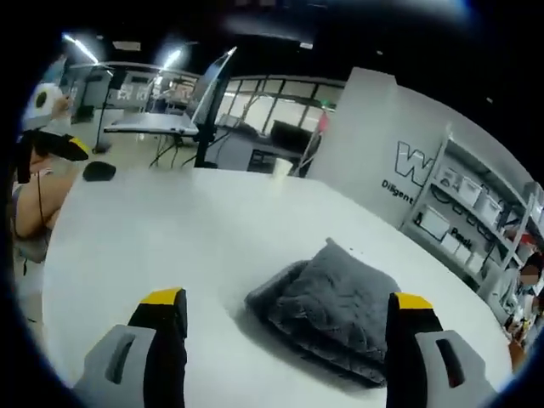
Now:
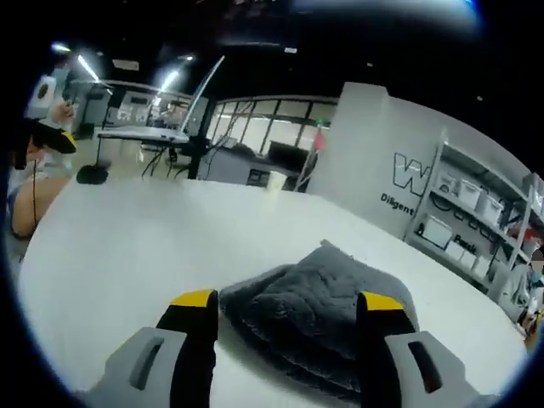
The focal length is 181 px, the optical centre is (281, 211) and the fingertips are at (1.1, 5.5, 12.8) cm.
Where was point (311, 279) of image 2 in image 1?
[320, 281]
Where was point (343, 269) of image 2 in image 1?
[347, 270]
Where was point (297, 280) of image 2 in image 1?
[310, 283]
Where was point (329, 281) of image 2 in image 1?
[335, 283]
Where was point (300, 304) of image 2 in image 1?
[316, 306]
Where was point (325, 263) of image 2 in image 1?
[331, 263]
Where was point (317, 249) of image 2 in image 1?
[323, 248]
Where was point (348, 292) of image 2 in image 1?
[351, 292]
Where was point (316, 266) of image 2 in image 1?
[324, 267]
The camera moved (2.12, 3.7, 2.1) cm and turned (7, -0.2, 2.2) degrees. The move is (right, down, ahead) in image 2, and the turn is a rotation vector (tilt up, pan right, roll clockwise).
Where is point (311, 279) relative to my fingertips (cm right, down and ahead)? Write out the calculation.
Same point in image 1: (320, 281)
Lens distortion: too large to triangulate
Depth by eye ≈ 15.1 cm
Right of the camera ≈ 2.6 cm
Down from the camera ≈ 6.0 cm
Offset = (right, down, depth) − fingertips = (2.6, 6.0, 15.1) − (1.1, 5.5, 12.8) = (1.5, 0.5, 2.3) cm
Between the fingers? no
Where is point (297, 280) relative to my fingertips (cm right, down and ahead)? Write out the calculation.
Same point in image 1: (310, 283)
Lens distortion: too large to triangulate
Depth by eye ≈ 14.3 cm
Right of the camera ≈ 1.3 cm
Down from the camera ≈ 5.8 cm
Offset = (right, down, depth) − fingertips = (1.3, 5.8, 14.3) − (1.1, 5.5, 12.8) = (0.2, 0.3, 1.5) cm
Between the fingers? no
